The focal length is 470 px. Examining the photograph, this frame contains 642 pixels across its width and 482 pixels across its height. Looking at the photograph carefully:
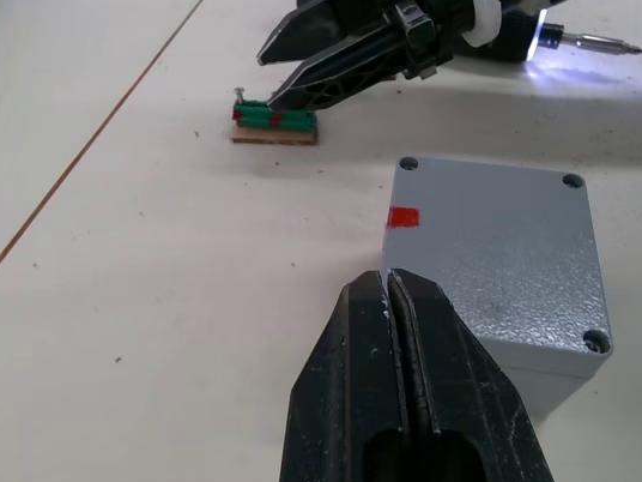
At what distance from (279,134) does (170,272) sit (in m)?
0.10

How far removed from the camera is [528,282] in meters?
0.15

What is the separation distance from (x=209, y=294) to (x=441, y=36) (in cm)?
16.4

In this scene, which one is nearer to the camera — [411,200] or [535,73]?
[411,200]

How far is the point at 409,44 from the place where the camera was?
0.721ft

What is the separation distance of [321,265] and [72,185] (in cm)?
15.4

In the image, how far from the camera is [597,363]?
5.43 inches

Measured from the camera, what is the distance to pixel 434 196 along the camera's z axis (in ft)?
0.58

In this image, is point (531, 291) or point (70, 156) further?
point (70, 156)

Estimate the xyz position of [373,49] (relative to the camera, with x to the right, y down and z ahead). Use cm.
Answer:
(2.5, -9.2, 22.6)

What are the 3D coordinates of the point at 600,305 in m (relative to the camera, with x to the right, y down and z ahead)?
(0.088, 0.020, 0.144)

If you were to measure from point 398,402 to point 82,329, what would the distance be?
0.19 metres

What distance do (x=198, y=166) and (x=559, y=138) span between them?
0.21m

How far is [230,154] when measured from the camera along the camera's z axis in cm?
27.7

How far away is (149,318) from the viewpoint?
211mm

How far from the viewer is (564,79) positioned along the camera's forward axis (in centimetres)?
31.2

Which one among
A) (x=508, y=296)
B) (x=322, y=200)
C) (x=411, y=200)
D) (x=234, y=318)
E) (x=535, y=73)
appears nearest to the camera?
(x=508, y=296)

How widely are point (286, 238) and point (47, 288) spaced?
0.378 ft

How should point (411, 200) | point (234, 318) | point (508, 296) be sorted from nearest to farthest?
point (508, 296), point (411, 200), point (234, 318)

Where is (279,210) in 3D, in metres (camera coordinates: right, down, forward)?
(-0.021, -0.016, 0.247)

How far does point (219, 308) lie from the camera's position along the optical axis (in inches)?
8.34

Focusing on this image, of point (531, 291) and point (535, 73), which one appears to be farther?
point (535, 73)

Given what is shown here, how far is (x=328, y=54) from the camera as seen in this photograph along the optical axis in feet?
0.78
